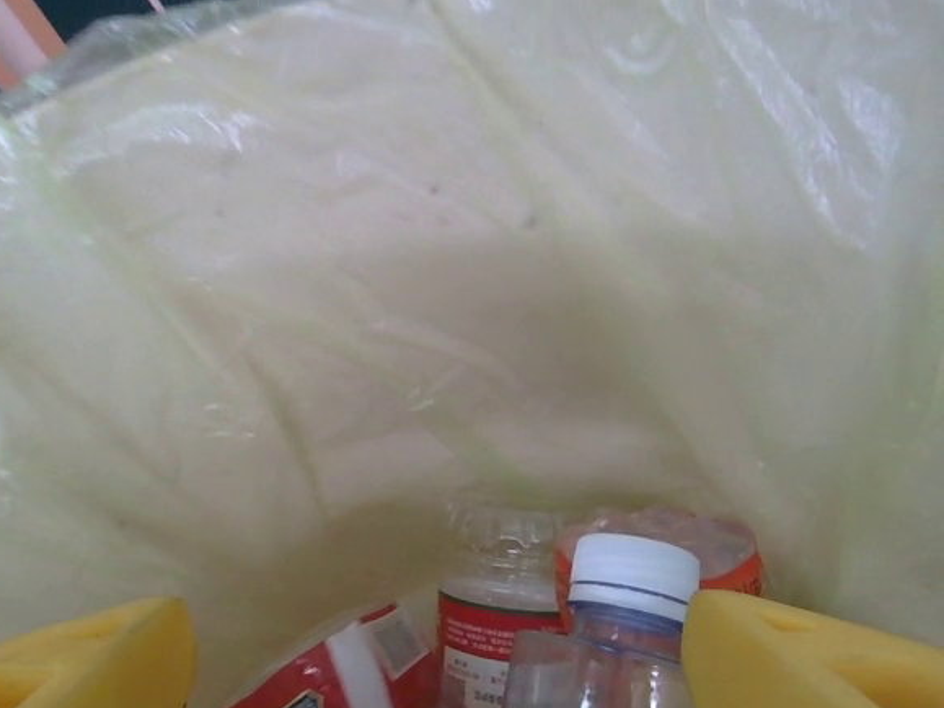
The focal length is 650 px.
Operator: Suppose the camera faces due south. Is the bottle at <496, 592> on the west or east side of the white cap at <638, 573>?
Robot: East
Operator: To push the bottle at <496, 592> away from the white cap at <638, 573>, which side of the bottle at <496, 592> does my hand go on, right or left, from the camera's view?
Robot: Right
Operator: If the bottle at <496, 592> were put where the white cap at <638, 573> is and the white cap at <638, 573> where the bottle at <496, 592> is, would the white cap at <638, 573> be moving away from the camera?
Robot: Yes
